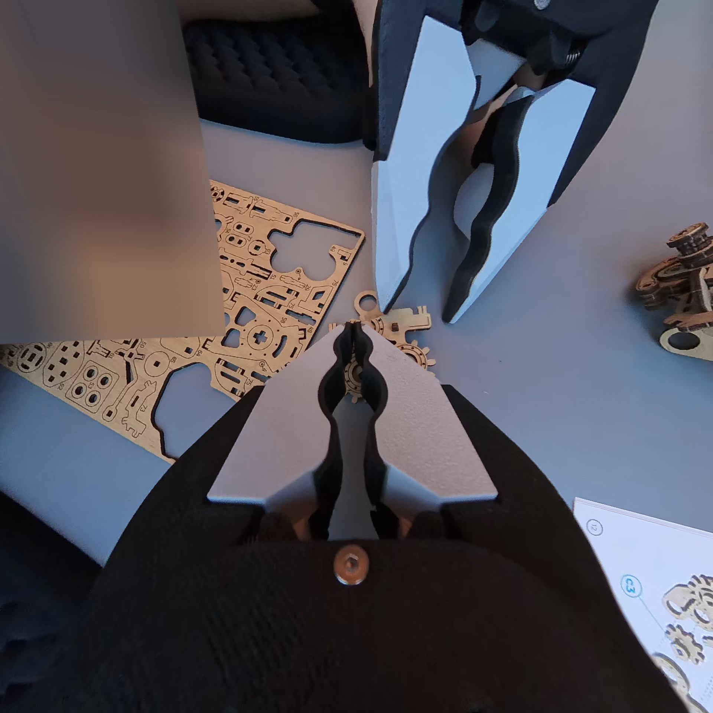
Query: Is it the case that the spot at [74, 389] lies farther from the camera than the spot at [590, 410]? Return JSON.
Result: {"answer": true}
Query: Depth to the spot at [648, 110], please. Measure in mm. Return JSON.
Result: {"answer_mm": 188}
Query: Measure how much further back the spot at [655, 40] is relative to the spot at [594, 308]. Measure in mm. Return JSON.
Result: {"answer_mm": 43}
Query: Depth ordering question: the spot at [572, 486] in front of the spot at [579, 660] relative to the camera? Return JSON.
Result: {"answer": false}
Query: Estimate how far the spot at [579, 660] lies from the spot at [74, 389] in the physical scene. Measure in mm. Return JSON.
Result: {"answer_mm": 235}
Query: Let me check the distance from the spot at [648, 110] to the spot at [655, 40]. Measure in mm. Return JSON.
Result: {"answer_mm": 63}
